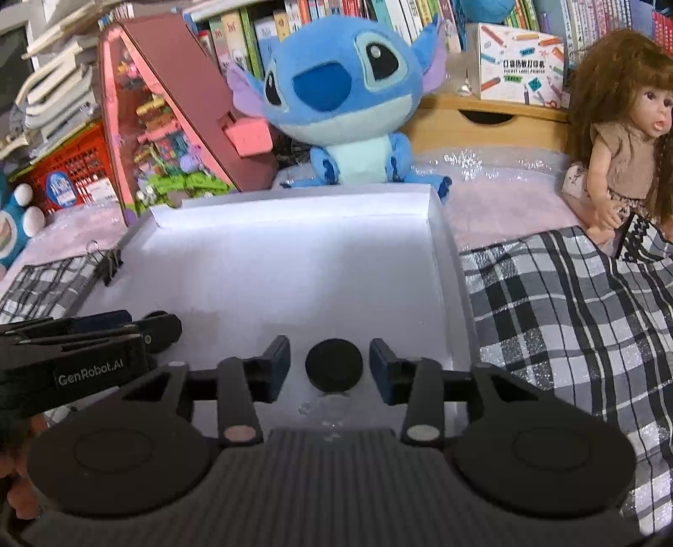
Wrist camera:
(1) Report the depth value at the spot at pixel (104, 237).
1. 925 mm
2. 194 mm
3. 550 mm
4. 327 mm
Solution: 4. 327 mm
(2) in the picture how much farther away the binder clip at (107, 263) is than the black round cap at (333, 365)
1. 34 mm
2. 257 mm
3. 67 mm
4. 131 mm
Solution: 3. 67 mm
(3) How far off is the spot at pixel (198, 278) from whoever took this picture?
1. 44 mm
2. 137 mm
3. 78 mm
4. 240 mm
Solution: 4. 240 mm
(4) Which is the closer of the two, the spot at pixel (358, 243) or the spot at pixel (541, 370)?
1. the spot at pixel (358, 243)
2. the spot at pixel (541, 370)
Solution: 2. the spot at pixel (541, 370)
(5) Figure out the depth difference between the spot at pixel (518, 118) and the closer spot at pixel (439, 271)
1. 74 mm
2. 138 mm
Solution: 1. 74 mm
